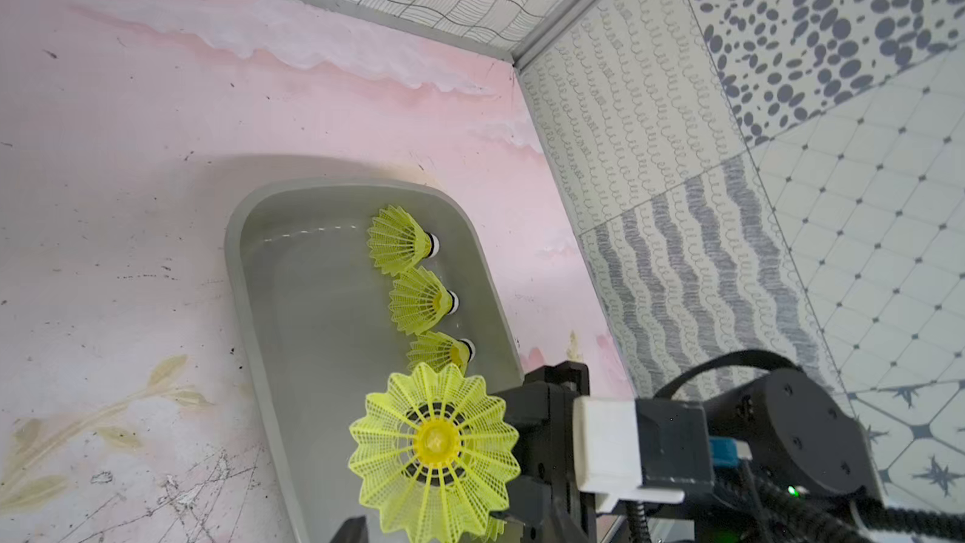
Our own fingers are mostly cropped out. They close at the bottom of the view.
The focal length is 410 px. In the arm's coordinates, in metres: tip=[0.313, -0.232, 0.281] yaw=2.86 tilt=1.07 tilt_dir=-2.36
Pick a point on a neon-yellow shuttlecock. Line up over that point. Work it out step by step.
Neon-yellow shuttlecock: pixel (432, 460)
Going straight down, the gripper lands at: (200, 512)
Error right in the image ≈ 0.035 m
Error up in the image ≈ 0.022 m
Image right, in the arm's axes = (cos(yaw), sin(yaw)) = (cos(2.86), sin(2.86)) = (-0.961, 0.278)
Image up, in the arm's axes = (-sin(yaw), cos(yaw)) = (-0.278, -0.961)
Move = error right · image right + error up · image up = 0.035 · (-0.961, 0.278) + 0.022 · (-0.278, -0.961) = (-0.040, -0.011) m
Target = tip + move = (0.313, -0.232) + (-0.040, -0.011) = (0.273, -0.243) m
Distance to move = √((-0.040)² + (-0.011)²) = 0.041 m
Lined up before moving (within 0.02 m)? 0.041 ≥ 0.02, so no
